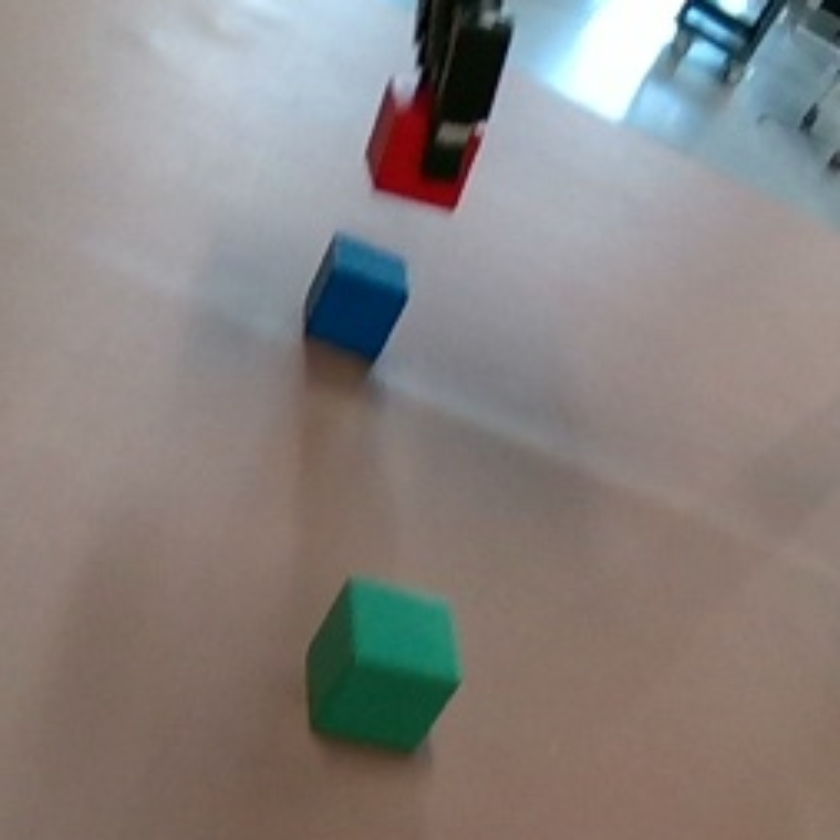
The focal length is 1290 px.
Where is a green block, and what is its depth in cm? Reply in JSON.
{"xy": [383, 669], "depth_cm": 53.2}
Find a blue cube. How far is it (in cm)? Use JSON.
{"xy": [360, 287], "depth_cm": 77.7}
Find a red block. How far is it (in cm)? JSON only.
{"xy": [396, 147], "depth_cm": 68.0}
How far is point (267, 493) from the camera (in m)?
0.665
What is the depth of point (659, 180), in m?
1.411
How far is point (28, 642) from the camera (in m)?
0.518
